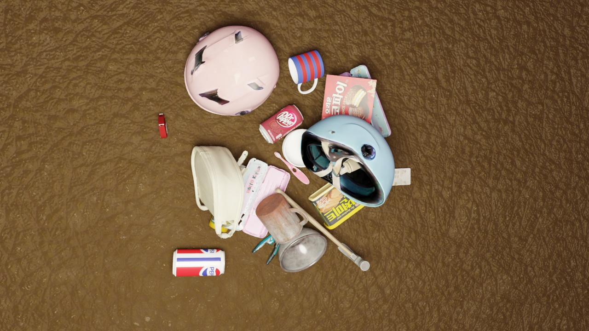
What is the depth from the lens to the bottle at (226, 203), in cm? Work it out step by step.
Opposite edges: (228, 160), (225, 238)
True size parallel to the image plane: about 21.0 cm
Size in the image = sqrt((228 - 225)^2 + (238 - 160)^2) = 78 px
Focal length: about 420 px
Distance from the camera = focal length * true size / size in the image = 420 * 21.0 / 78 = 113.1 cm
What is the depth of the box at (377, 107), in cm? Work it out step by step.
Opposite edges: (351, 69), (391, 132)
True size parallel to the image plane: about 21.1 cm
Size in the image = sqrt((391 - 351)^2 + (132 - 69)^2) = 75 px
Distance from the camera = focal length * true size / size in the image = 420 * 21.1 / 75 = 118.2 cm
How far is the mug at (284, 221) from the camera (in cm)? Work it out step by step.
Opposite edges: (267, 196), (296, 237)
True size parallel to the image plane: about 13.2 cm
Size in the image = sqrt((296 - 267)^2 + (237 - 196)^2) = 50 px
Distance from the camera = focal length * true size / size in the image = 420 * 13.2 / 50 = 110.9 cm
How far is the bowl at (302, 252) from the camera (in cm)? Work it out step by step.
Opposite edges: (280, 266), (324, 237)
True size parallel to the image plane: about 14.8 cm
Size in the image = sqrt((324 - 280)^2 + (266 - 237)^2) = 53 px
Distance from the camera = focal length * true size / size in the image = 420 * 14.8 / 53 = 117.3 cm
